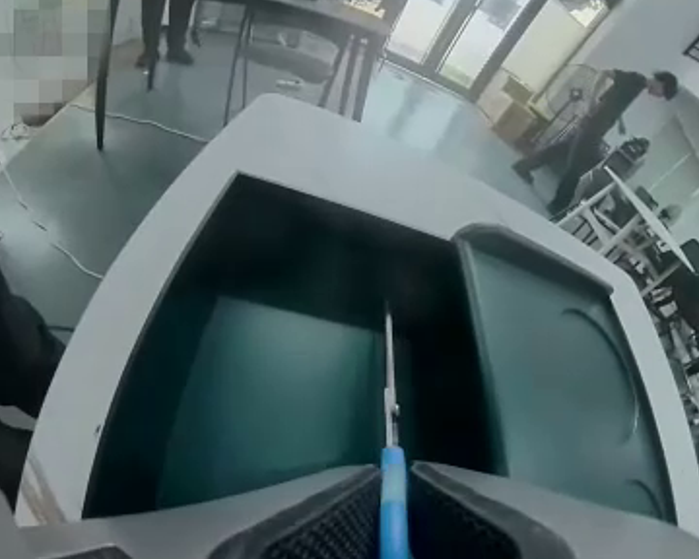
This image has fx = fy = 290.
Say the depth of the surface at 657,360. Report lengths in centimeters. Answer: Its depth is about 29.8 cm.
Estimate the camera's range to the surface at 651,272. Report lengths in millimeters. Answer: It's about 1743 mm away.
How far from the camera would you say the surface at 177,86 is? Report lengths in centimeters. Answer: Looks like 187.6 cm.
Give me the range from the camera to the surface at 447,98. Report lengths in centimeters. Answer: It's 355.1 cm away.
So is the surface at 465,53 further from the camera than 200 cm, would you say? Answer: yes
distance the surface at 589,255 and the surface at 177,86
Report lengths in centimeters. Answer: Just about 261.8 cm.
